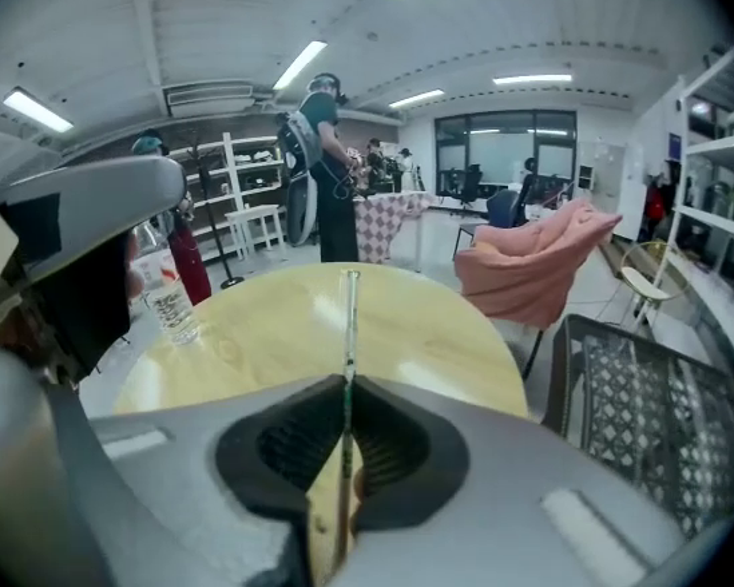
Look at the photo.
(1) Does the photo show a bottle?
Solution: yes
(2) Which of the two, the point at [375, 95] or the point at [485, 381], is further from the camera? Answer in a sentence.
Solution: Measured from the camera, the farther of the point at [375, 95] and the point at [485, 381] is the point at [375, 95].
